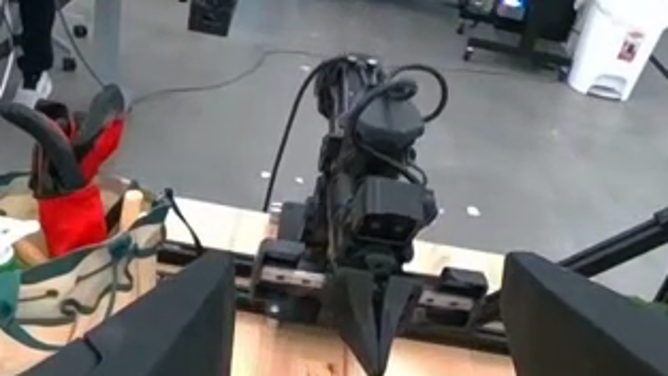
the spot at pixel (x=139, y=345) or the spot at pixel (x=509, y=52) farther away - the spot at pixel (x=509, y=52)
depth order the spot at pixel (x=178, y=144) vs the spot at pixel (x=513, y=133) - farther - the spot at pixel (x=513, y=133)
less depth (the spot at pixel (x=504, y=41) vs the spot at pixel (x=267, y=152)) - the spot at pixel (x=267, y=152)
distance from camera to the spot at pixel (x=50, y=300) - 0.56 meters
